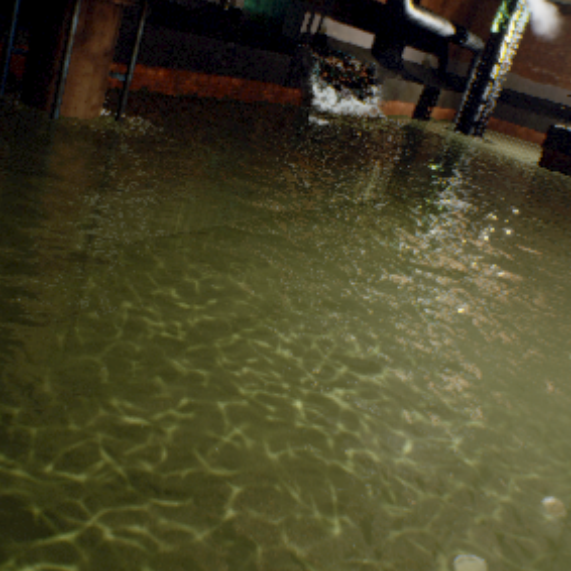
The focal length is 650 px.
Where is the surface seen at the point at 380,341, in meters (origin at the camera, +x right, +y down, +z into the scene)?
(1.98, 1.12, 14.47)

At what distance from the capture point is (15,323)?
826cm

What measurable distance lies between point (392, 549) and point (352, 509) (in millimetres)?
750

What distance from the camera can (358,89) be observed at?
18.2 meters

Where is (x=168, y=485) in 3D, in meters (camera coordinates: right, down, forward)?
(-1.56, 2.53, 8.73)

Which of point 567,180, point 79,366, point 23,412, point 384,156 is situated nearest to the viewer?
point 23,412

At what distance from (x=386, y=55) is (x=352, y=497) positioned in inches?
747

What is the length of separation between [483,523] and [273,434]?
10.1 ft

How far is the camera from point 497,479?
10.8 m

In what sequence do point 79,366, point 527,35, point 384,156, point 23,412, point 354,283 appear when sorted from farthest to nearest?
point 527,35
point 384,156
point 354,283
point 79,366
point 23,412

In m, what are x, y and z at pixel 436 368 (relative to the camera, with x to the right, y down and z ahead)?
(3.08, 1.61, 14.14)

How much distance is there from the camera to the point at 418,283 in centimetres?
1901

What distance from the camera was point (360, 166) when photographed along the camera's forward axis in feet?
68.9

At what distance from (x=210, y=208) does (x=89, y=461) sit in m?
7.39

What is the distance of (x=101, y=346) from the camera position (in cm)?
1052

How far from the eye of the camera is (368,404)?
40.2 ft

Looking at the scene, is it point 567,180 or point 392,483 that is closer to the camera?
point 392,483

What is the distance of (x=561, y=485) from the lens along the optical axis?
11021 mm

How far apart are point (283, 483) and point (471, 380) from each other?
240 inches

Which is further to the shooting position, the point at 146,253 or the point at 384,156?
the point at 384,156

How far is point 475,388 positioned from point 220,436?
20.2 feet

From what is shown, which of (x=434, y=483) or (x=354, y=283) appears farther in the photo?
(x=354, y=283)

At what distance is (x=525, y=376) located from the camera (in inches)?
598
